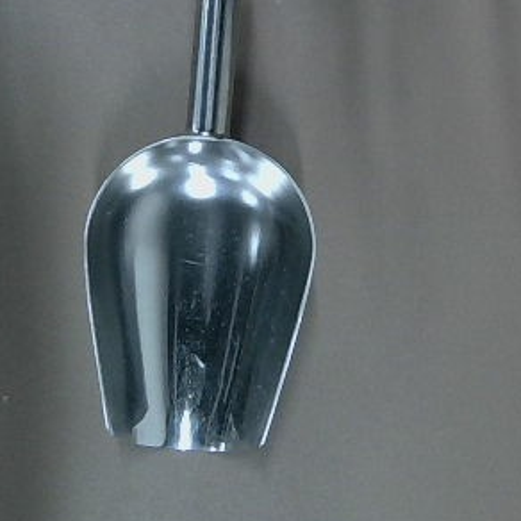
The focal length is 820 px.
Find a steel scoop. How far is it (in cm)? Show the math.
Location: (202, 313)
Endpoints: (106, 181), (295, 181)
Apparent size = 295 - 106 = 189 px
True size: about 8.0 cm
Depth = focal length * true size / apparent size = 820 * 8.0 / 189 = 34.7 cm
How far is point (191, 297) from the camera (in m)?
0.360
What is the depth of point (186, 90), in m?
0.391
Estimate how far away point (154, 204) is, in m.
0.354
